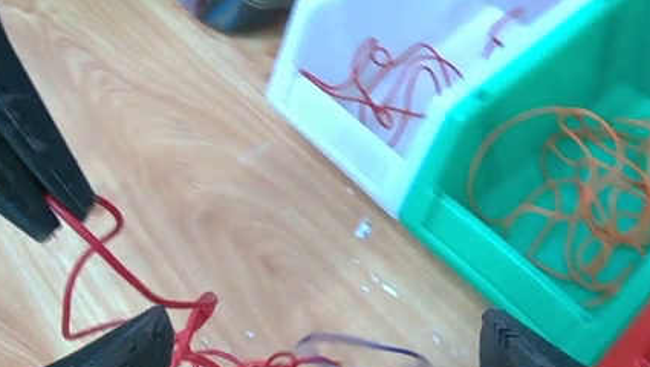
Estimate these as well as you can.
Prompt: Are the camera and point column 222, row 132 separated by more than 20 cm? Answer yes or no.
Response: yes

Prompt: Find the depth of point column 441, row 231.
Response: 32.2 cm

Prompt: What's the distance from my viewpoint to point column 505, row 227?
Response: 35.4 cm

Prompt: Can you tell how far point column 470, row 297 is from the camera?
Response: 33.9 cm

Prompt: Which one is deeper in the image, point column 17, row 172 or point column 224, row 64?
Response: point column 224, row 64

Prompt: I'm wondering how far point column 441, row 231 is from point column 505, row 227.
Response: 5.2 cm

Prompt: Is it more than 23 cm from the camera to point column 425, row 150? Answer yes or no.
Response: yes

